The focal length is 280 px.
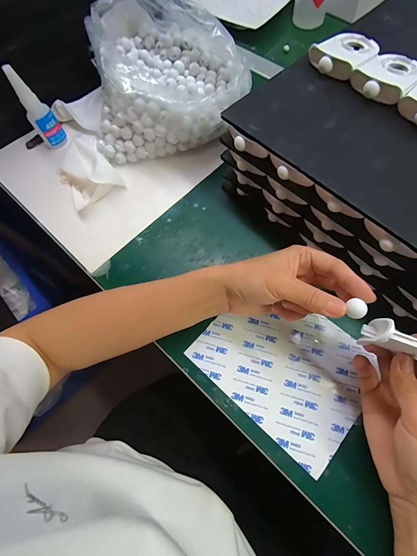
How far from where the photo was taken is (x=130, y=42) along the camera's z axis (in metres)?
0.454

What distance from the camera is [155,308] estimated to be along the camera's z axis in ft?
0.902

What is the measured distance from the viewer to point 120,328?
0.913 ft

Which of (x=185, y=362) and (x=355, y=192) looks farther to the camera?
(x=185, y=362)

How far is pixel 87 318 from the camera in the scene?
0.931 ft

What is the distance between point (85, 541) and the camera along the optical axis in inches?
7.97

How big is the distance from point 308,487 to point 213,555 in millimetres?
139

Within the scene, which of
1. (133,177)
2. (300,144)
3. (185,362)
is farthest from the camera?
(133,177)

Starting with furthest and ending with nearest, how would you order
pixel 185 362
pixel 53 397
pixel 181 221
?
pixel 53 397 → pixel 181 221 → pixel 185 362

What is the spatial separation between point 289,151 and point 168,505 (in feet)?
1.279

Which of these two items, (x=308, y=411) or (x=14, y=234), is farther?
(x=14, y=234)

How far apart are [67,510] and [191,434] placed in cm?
27.0

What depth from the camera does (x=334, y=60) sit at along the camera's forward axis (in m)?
0.297

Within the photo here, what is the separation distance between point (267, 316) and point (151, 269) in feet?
0.516

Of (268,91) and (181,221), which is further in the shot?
(181,221)

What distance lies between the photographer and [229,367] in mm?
297

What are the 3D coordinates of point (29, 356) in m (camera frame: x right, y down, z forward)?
(-0.165, 0.073, 0.267)

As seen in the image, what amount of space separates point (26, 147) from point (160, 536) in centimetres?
54.4

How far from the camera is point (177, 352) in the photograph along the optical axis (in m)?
0.307

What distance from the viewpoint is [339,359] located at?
0.288m

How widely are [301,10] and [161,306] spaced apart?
67.6 centimetres

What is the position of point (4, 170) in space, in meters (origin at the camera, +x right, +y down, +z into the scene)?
(-0.325, -0.171, 0.467)

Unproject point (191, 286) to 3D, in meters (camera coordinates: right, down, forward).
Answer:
(-0.016, 0.009, 0.266)
